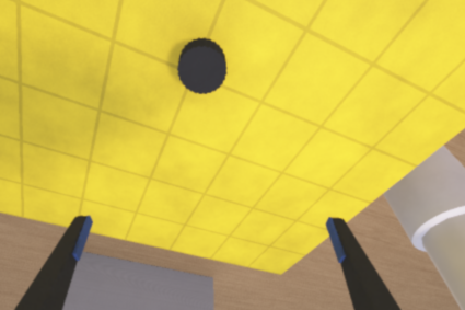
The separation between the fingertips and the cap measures 119 mm.
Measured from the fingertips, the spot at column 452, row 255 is 298 mm away.
